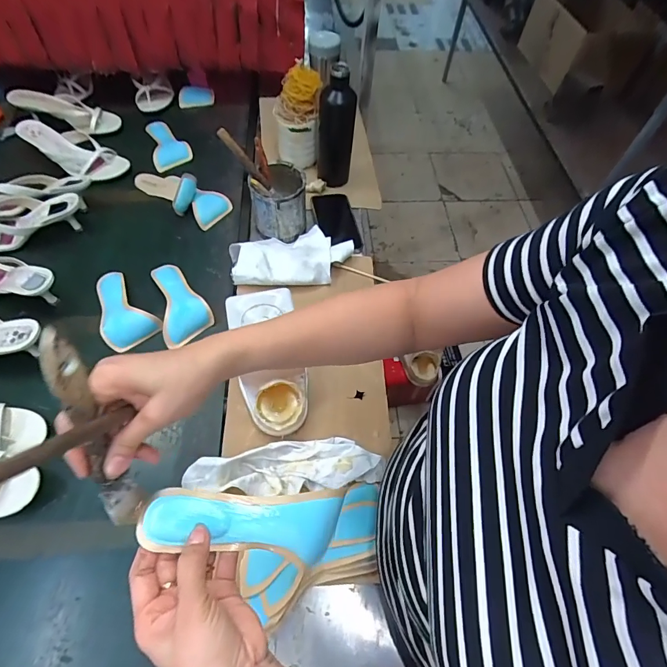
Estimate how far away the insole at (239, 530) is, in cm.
32.0
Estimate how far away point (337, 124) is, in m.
0.732
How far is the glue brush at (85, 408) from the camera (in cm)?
27.4
